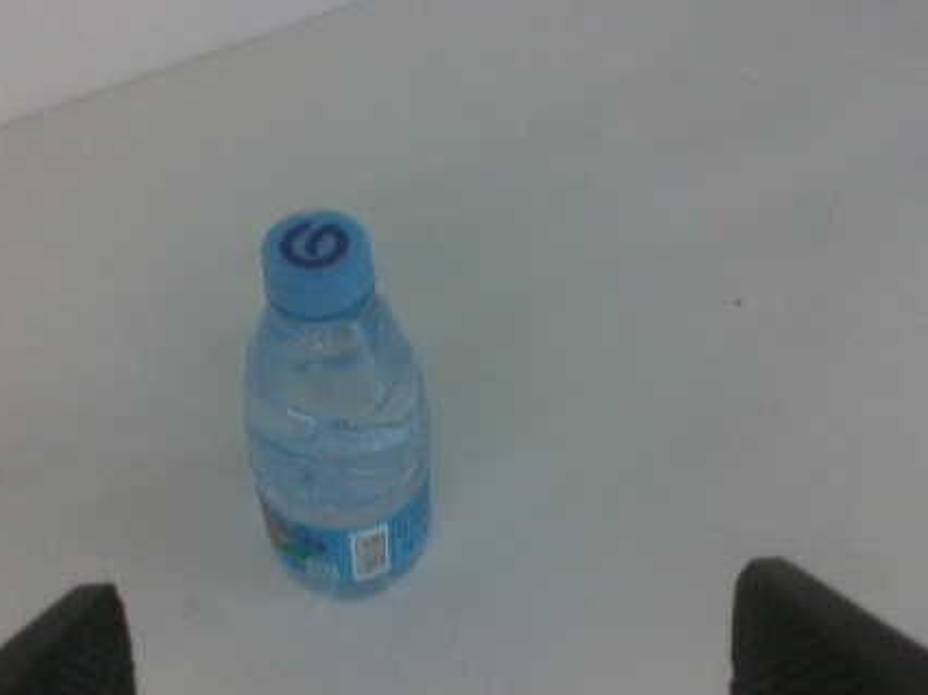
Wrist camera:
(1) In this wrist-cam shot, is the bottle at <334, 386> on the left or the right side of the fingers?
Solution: Left
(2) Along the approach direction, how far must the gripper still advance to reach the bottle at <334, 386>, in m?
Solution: About 0.174 meters
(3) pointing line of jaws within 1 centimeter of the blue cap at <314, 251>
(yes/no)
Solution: No
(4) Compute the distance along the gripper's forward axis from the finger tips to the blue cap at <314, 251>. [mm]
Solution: About 174 millimeters
